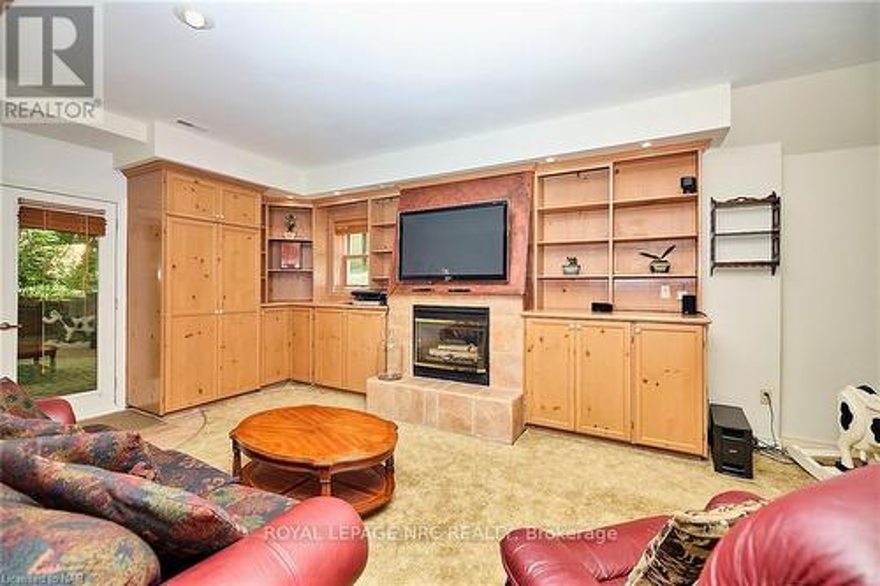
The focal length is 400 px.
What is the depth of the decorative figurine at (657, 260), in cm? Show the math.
Edge pixels: (639, 251), (673, 251)
True size ≈ 29.6 cm
Size in pixels = 673 - 639 = 34 px
Depth = focal length × true size / size in pixels = 400 × 29.6 / 34 = 348.2 cm
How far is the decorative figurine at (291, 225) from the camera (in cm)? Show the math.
Edge pixels: (291, 212), (289, 238)
True size ≈ 35.1 cm
Size in pixels = √((291 - 289)² + (238 - 212)²) = 26 px
Depth = focal length × true size / size in pixels = 400 × 35.1 / 26 = 540.0 cm
